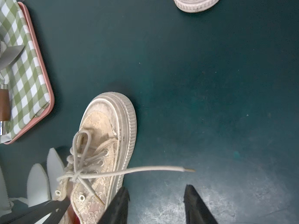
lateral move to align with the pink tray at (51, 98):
left by 23 centimeters
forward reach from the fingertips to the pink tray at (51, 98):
25 centimeters
